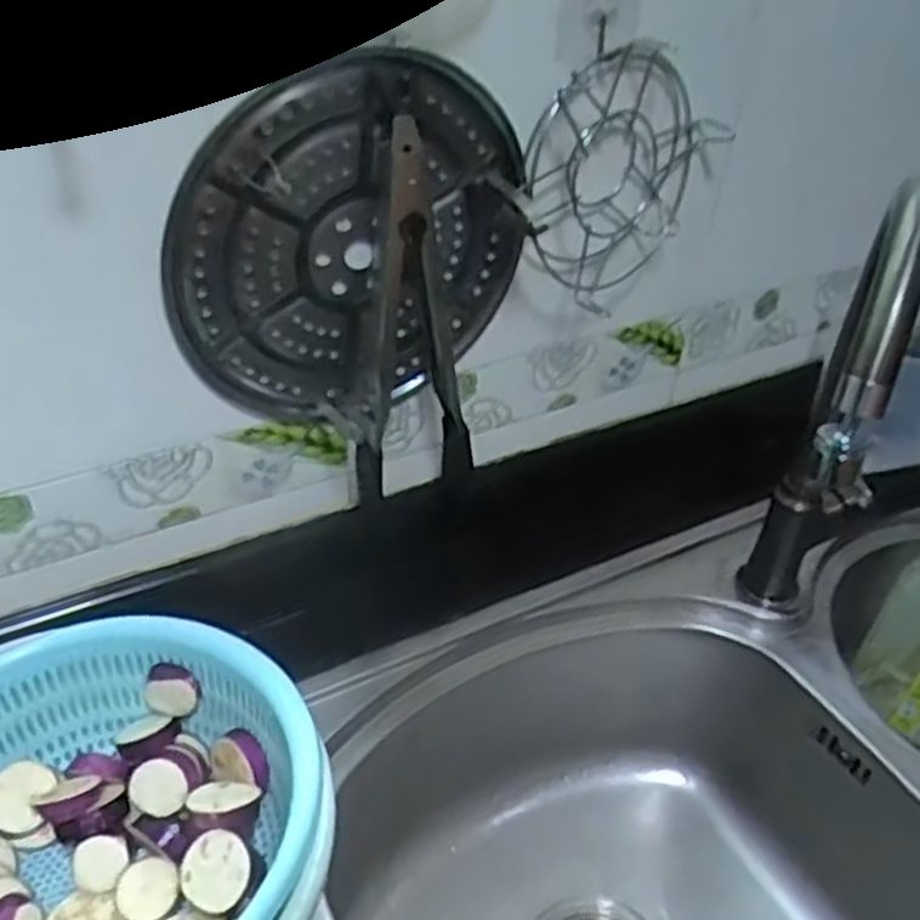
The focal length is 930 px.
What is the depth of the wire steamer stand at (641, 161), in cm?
60.7
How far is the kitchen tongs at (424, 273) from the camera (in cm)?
56.6
